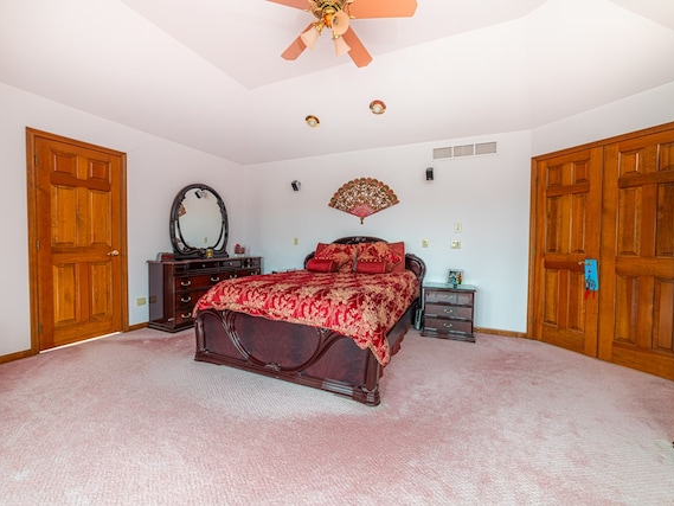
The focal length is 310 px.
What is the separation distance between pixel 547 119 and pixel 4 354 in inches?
245

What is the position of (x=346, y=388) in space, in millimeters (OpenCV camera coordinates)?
(74, 1044, 2361)

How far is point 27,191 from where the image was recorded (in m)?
3.09

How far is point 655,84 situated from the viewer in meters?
2.73

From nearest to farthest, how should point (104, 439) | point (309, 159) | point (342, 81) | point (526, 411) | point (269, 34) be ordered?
1. point (104, 439)
2. point (526, 411)
3. point (269, 34)
4. point (342, 81)
5. point (309, 159)

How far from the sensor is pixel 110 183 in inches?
149

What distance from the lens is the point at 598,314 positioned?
3170 mm

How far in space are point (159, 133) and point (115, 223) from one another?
1.35 metres

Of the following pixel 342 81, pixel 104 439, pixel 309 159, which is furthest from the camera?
pixel 309 159

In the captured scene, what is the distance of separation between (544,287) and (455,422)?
2.52m

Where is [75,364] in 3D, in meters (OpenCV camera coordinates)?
(-2.50, 1.07, 2.94)

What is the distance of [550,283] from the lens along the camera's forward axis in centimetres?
366

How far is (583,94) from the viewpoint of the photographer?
10.1 feet

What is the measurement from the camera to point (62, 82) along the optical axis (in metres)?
2.99

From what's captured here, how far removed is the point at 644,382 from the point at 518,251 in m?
1.75

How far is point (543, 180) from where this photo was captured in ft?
12.2

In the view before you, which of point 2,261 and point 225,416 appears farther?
point 2,261

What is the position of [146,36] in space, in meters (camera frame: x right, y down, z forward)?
(-1.67, -1.90, 2.69)

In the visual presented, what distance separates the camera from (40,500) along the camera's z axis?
4.61 ft

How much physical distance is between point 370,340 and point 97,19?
3314 millimetres

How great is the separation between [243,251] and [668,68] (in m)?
5.57

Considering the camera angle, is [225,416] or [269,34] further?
[269,34]

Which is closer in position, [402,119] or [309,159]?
[402,119]
